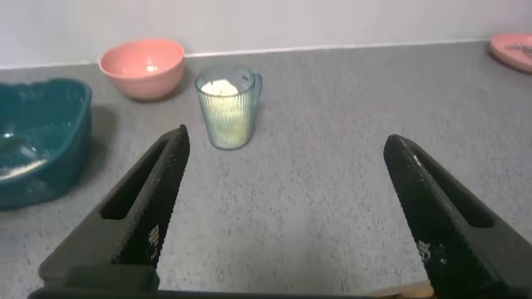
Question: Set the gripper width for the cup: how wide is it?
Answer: 79 millimeters.

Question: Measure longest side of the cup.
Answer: 128 millimeters.

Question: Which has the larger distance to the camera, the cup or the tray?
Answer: The tray.

